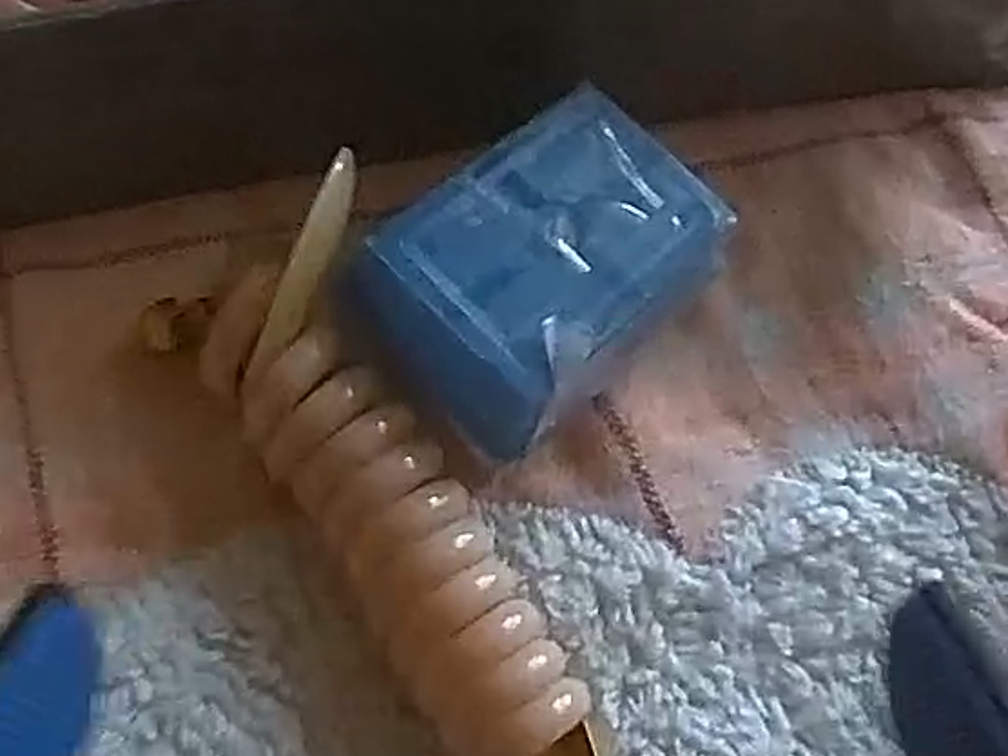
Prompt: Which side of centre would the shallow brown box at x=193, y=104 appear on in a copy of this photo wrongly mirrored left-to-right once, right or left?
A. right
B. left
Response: A. right

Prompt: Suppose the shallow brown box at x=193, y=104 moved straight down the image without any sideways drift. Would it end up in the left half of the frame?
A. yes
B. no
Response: A. yes

